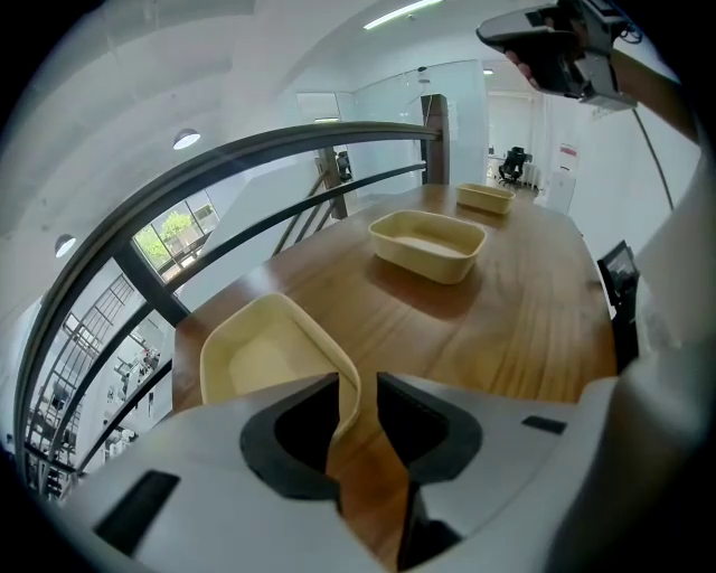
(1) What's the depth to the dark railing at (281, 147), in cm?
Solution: 35.3 centimeters
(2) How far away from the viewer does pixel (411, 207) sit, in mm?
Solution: 451 millimeters
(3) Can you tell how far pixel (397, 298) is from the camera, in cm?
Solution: 20.9 centimeters
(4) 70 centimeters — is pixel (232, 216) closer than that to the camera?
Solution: nope
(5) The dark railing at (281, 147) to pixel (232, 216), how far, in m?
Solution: 1.641 meters
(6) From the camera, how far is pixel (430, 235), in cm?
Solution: 28.6 centimeters
